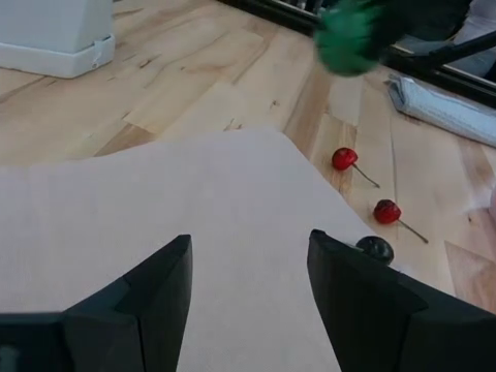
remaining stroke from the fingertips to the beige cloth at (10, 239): 7.3 cm.
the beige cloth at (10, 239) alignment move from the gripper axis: 12.9 cm to the left, 3.7 cm down.
